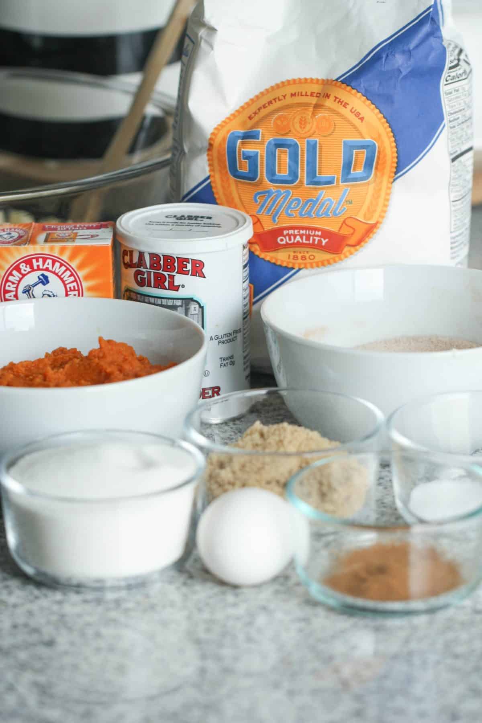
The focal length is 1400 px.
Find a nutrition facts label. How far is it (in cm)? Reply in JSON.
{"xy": [460, 144], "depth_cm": 80.7}
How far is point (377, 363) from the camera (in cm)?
68.9
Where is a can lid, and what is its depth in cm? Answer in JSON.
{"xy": [183, 227], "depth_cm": 76.5}
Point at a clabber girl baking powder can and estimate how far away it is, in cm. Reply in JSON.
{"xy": [194, 278], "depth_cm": 73.9}
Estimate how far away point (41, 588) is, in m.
0.627
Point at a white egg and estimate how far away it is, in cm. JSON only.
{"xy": [246, 536], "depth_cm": 60.7}
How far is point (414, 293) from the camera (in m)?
0.790
